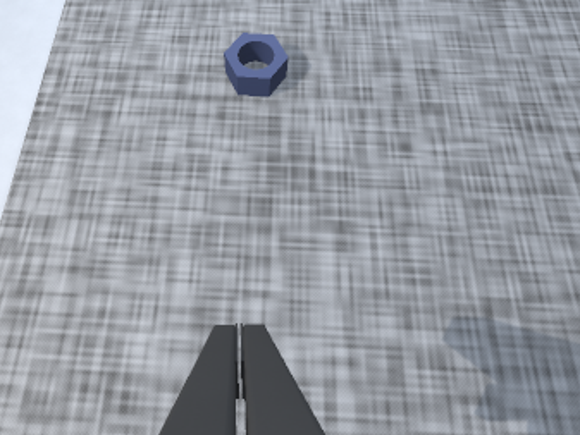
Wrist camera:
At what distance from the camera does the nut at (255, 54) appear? 12.2 inches
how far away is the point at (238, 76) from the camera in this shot 11.2 inches
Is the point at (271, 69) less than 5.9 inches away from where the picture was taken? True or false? False
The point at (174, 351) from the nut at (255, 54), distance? 8.2 inches
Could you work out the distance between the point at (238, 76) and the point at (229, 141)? 1.7 inches
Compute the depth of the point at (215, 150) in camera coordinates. 11.3 inches
